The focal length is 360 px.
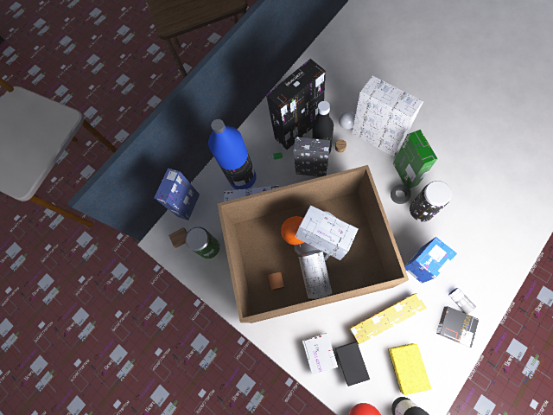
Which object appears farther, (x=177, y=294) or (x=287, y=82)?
(x=177, y=294)

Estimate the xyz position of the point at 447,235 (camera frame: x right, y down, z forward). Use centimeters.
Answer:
(48.1, 7.9, 100.4)

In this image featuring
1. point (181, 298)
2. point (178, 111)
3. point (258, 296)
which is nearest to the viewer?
point (258, 296)

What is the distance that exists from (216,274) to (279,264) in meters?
0.186

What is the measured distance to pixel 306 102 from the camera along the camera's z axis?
0.994 m

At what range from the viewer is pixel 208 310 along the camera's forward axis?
1658 millimetres

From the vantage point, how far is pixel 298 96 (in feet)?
3.080

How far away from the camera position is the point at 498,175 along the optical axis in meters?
1.045

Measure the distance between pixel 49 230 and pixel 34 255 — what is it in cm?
14.2

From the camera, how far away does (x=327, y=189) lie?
990mm

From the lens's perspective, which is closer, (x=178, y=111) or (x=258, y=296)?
(x=258, y=296)

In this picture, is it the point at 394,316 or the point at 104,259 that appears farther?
the point at 104,259

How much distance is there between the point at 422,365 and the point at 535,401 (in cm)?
95.1

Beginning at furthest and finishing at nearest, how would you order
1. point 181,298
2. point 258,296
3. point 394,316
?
1. point 181,298
2. point 258,296
3. point 394,316

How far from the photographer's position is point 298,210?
3.500 ft

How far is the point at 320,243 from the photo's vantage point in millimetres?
889

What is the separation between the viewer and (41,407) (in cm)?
159.6

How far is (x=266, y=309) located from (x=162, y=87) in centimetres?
160.9

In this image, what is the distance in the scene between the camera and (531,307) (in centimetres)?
153.0

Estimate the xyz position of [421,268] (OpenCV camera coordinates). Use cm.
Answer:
(35.8, 15.1, 88.2)

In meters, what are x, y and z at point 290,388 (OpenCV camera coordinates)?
(0.061, 0.773, 1.522)

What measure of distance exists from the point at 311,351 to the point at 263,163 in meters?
0.567

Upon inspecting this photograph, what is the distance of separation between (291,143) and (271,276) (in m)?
0.422
